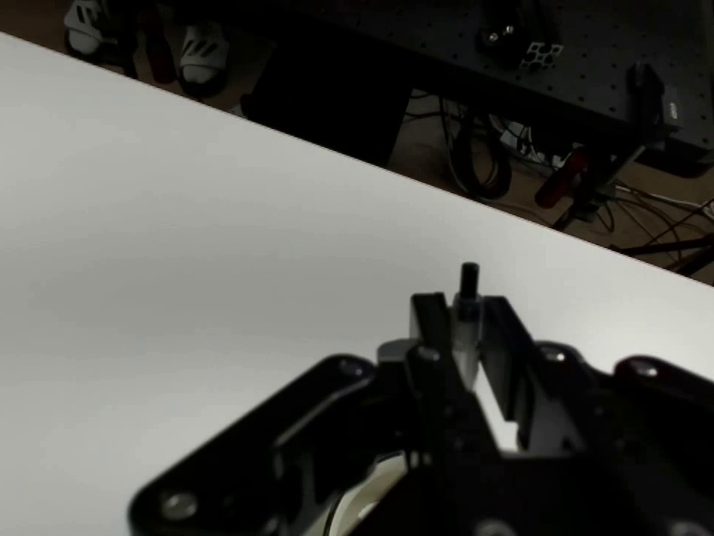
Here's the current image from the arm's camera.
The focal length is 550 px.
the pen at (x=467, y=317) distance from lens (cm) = 16.0
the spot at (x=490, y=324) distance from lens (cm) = 15.3
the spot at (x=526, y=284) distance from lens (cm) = 44.2
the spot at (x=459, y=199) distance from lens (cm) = 47.0
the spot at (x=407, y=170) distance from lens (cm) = 144.4
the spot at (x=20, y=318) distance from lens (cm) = 36.7
